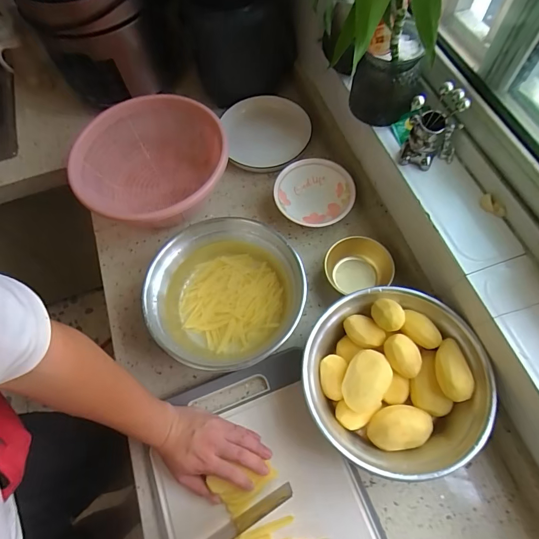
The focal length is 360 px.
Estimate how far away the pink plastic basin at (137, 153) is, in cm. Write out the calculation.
Endpoints: (67, 160), (228, 160)
Physical size ≈ 31.1 cm
Apparent size = 228 − 67 = 161 px
Distance = focal length × physical size / apparent size = 360 × 31.1 / 161 = 69.5 cm
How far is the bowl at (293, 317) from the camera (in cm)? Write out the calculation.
Endpoints: (141, 294), (307, 294)
Physical size ≈ 27.8 cm
Apparent size = 307 − 141 = 166 px
Distance = focal length × physical size / apparent size = 360 × 27.8 / 166 = 60.3 cm
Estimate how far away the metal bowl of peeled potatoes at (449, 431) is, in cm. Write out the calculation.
Endpoints: (302, 381), (496, 382)
Physical size ≈ 28.7 cm
Apparent size = √((496 − 302)² + (382 − 381)²) = 194 px
Distance = focal length × physical size / apparent size = 360 × 28.7 / 194 = 53.3 cm
